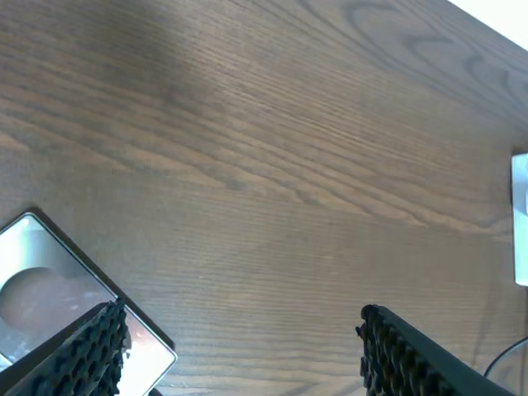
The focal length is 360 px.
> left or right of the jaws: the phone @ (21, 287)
Left, judging by the image.
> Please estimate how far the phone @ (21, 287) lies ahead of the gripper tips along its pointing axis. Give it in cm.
About 12.4 cm along the axis.
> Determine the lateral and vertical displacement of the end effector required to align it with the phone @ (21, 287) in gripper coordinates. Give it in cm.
It's 16.1 cm to the left and 9.3 cm down in the gripper's frame.
